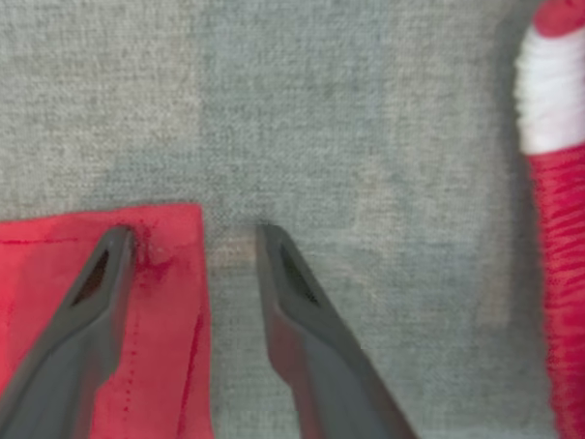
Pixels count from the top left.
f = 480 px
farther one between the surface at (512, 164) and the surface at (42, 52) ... surface at (512, 164)
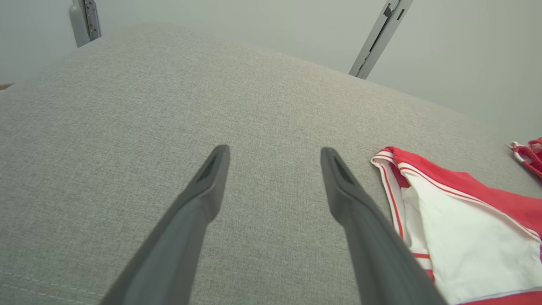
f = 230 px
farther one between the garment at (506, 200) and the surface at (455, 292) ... garment at (506, 200)
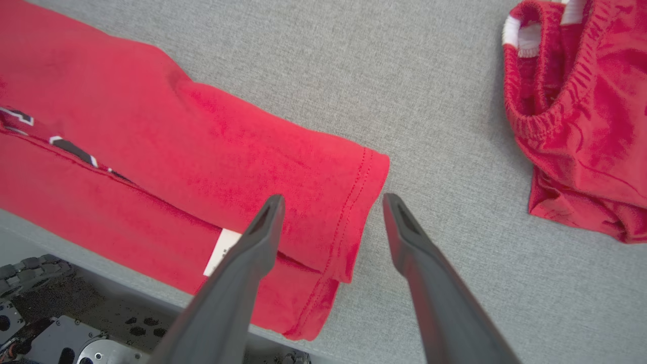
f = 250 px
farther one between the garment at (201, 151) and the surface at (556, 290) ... surface at (556, 290)
